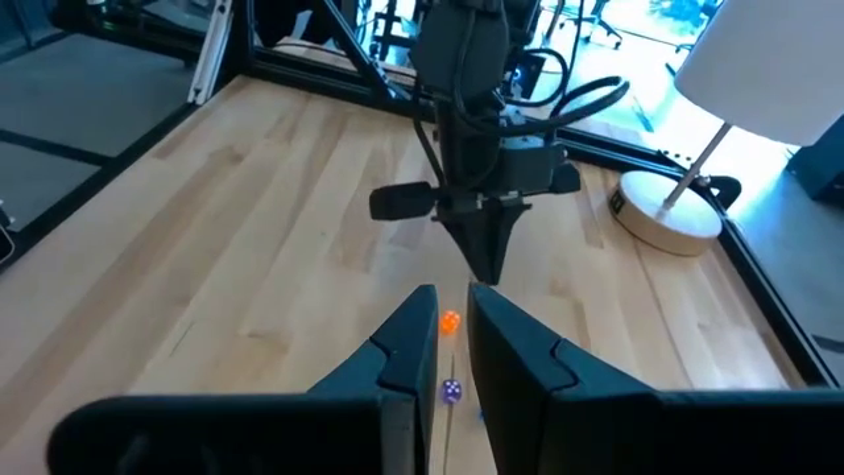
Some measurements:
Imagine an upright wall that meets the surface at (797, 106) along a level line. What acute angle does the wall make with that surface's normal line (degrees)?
80 degrees
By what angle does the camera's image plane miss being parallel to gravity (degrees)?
41 degrees
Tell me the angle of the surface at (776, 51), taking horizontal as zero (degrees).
85 degrees
